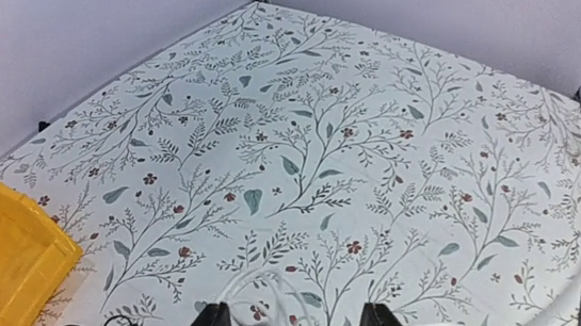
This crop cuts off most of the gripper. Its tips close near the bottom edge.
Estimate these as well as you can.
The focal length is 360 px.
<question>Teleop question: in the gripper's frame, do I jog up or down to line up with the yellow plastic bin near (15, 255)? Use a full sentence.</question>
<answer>In gripper coordinates, the vertical direction toward the yellow plastic bin near (15, 255) is down.</answer>
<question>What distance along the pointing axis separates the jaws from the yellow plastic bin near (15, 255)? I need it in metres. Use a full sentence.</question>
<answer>Along the tool axis, the yellow plastic bin near (15, 255) sits beyond the tool tip by 0.151 metres.</answer>
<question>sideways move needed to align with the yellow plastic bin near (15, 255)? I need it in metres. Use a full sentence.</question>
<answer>The sideways correction needed to align the end effector with the yellow plastic bin near (15, 255) is 0.305 metres left.</answer>
